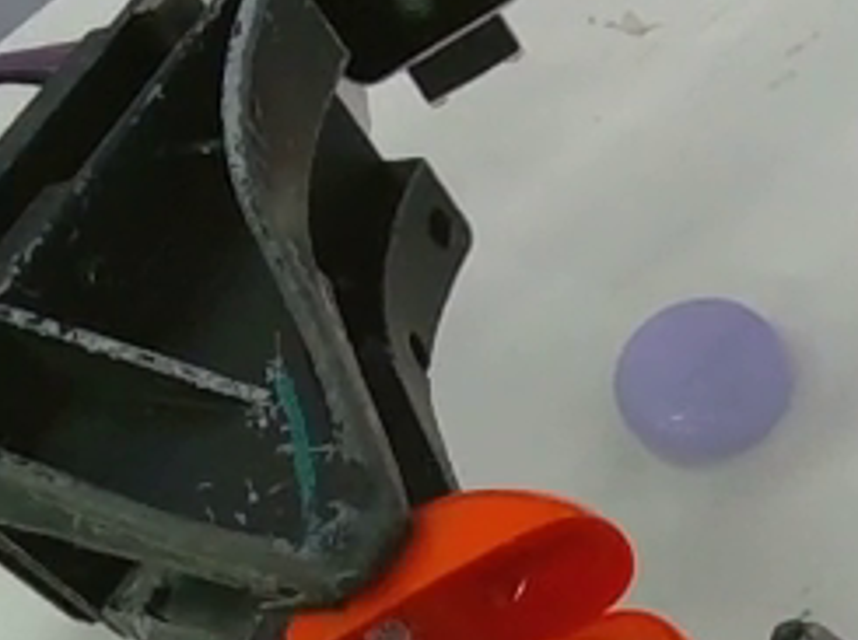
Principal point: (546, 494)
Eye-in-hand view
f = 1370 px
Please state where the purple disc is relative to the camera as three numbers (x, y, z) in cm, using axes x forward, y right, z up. (38.3, 4.5, 3.3)
